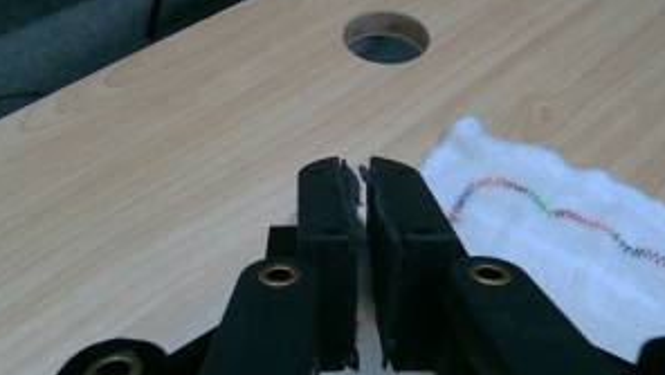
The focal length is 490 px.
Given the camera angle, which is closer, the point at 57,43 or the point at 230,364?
the point at 230,364

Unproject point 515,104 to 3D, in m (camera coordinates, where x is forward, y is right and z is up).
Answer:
(0.256, 0.094, 0.043)

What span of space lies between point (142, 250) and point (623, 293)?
0.194 metres

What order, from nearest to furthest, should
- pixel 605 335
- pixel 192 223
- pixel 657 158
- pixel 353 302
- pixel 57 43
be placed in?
1. pixel 353 302
2. pixel 605 335
3. pixel 192 223
4. pixel 657 158
5. pixel 57 43

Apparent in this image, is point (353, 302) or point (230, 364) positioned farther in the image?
point (353, 302)

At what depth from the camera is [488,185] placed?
0.719 ft

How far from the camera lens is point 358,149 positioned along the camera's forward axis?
9.25 inches

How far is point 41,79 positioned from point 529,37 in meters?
1.315

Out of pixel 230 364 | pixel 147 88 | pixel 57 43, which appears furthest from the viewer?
pixel 57 43

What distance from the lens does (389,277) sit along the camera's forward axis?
0.087 m

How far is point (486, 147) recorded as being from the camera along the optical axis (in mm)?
226

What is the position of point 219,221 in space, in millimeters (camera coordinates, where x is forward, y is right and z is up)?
(209, -49, -15)

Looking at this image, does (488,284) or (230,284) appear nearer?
(488,284)

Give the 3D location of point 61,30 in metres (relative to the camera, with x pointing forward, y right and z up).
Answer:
(1.382, -0.768, 0.445)

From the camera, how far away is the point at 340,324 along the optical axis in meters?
0.086

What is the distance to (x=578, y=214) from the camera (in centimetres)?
21.4

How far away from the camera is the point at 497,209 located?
0.698ft

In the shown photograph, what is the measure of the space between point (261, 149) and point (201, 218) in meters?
0.046

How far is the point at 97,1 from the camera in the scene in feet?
4.814

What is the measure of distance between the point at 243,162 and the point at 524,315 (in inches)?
7.03

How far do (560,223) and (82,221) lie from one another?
0.678ft

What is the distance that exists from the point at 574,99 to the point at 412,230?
21.3 cm

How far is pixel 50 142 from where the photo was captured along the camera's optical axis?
0.772ft
